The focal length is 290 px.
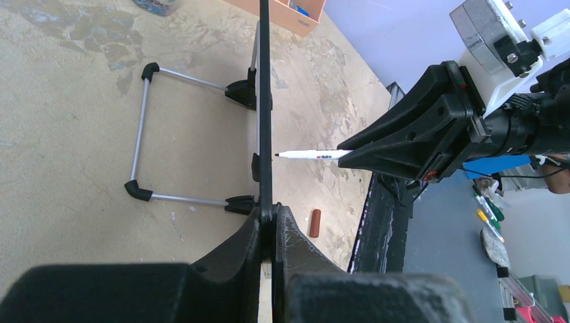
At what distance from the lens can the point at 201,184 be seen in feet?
1.045

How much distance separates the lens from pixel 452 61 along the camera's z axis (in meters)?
0.237

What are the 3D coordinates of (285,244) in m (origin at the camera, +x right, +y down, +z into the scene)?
(-0.001, 0.026, 0.095)

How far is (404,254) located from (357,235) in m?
0.122

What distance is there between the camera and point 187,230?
0.950ft

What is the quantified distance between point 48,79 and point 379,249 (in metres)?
0.479

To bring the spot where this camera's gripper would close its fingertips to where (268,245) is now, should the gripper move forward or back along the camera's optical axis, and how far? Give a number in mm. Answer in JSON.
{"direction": "back", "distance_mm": 53}

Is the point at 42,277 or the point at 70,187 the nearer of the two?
the point at 42,277

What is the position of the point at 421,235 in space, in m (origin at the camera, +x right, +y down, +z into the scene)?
(0.271, 0.144, 0.586)

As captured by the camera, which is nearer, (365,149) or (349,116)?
(365,149)

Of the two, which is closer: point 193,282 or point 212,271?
point 193,282

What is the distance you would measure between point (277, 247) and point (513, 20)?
0.195 meters

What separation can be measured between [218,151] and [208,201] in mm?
67

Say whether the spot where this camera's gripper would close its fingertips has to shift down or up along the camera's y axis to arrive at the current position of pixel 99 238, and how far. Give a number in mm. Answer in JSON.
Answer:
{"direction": "down", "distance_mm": 37}

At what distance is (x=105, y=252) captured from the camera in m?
0.238

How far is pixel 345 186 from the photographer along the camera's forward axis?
0.492m

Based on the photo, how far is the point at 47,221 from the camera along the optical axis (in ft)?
0.728

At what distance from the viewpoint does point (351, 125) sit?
582mm

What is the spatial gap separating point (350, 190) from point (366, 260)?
11.7cm

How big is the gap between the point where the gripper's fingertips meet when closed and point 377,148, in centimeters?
15.7

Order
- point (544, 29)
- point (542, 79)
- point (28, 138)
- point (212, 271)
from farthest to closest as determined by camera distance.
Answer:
point (542, 79) → point (28, 138) → point (544, 29) → point (212, 271)

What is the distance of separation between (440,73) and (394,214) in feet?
1.189

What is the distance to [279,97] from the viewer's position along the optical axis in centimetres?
46.7

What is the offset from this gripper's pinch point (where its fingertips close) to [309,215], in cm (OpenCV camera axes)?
(3.7, 4.7, 26.0)

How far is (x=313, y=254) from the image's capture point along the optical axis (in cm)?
8.7

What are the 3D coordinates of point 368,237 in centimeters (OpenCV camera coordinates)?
(12.9, 11.9, 47.2)

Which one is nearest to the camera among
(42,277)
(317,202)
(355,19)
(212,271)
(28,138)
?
(42,277)
